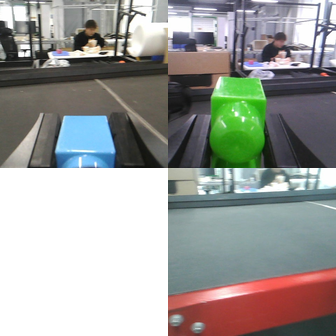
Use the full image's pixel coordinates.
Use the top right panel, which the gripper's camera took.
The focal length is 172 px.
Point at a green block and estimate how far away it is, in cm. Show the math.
Position in the image: (238, 115)
Edges: (210, 122), (264, 123)
Span in pixels = √((264 − 210)² + (123 − 122)²) = 54 px
True span ≈ 3.0 cm
Depth = focal length × true span ÷ span in pixels = 172 × 3.0 ÷ 54 = 9.6 cm
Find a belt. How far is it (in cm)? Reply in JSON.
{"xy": [315, 115], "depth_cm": 83.5}
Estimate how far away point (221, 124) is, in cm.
8.7
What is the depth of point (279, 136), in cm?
9.0
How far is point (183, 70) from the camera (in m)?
0.932
